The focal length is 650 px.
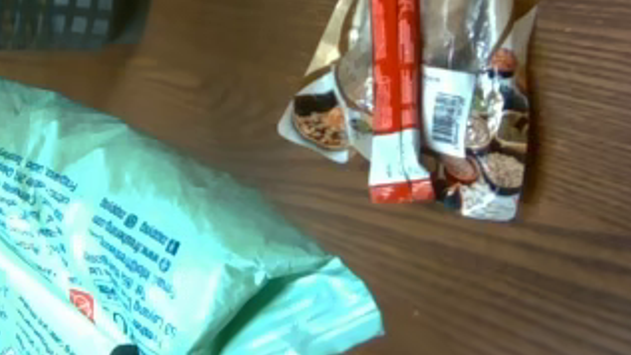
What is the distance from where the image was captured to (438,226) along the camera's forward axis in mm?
360

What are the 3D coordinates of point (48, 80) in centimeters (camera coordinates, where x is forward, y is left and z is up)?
(90.9, 39.8, 14.4)

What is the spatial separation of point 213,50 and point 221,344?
47.9cm

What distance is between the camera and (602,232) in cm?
29.6

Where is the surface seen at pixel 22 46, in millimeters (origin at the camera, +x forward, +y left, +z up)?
(566, 275, 123)

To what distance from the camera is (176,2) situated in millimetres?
597

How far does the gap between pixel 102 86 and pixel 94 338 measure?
685 millimetres

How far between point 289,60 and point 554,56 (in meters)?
0.195

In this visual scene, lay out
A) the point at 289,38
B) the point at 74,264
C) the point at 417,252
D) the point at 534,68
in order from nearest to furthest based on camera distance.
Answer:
the point at 74,264 < the point at 534,68 < the point at 417,252 < the point at 289,38

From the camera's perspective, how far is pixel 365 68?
359 mm

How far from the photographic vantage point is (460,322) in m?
0.348

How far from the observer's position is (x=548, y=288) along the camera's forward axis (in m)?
0.313

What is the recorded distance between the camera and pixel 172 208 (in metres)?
0.089

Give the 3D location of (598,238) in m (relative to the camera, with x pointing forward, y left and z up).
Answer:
(0.297, -0.114, -0.025)

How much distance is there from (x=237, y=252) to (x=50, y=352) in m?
0.049

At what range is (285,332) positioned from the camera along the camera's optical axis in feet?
0.270

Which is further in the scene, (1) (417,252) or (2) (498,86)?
(1) (417,252)

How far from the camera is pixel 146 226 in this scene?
8.9cm

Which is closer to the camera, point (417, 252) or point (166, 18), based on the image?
point (417, 252)

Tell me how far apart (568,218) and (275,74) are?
233 mm

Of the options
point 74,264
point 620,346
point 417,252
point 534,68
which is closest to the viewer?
point 74,264

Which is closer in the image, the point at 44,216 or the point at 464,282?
the point at 44,216
